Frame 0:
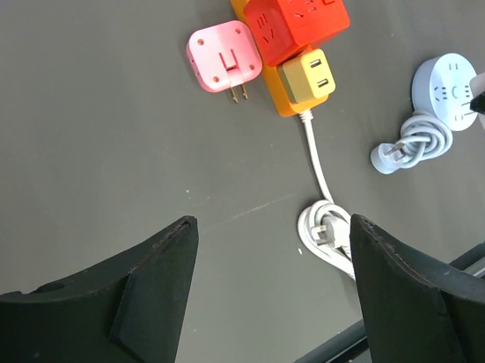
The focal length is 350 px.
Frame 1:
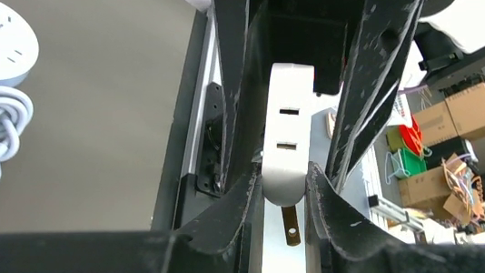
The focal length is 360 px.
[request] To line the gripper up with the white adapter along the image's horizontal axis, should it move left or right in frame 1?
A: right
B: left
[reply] B
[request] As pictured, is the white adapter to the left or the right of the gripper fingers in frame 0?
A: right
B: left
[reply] A
